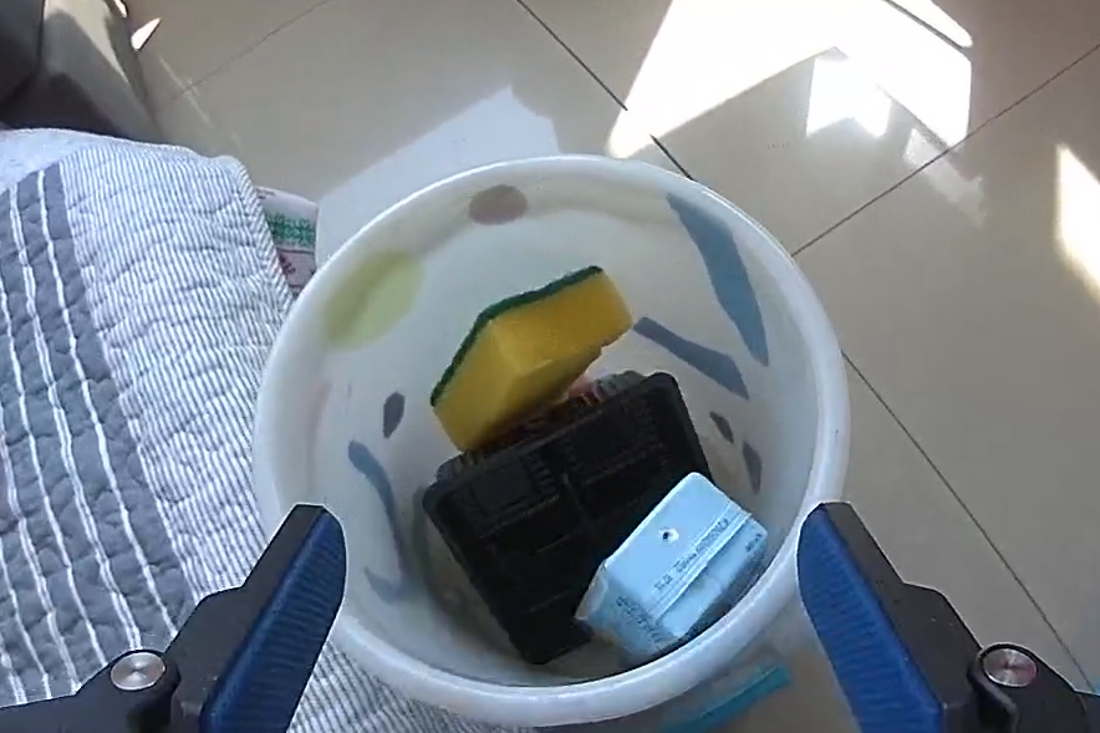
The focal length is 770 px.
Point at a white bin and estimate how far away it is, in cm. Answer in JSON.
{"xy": [309, 386], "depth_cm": 25.5}
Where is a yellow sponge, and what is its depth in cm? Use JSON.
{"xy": [531, 349], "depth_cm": 27.4}
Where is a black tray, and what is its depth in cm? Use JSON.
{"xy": [555, 500], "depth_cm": 28.3}
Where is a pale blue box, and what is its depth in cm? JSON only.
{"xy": [676, 561], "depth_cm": 25.4}
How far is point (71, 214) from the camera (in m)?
0.356
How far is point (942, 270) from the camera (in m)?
0.557
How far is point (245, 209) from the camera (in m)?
0.385
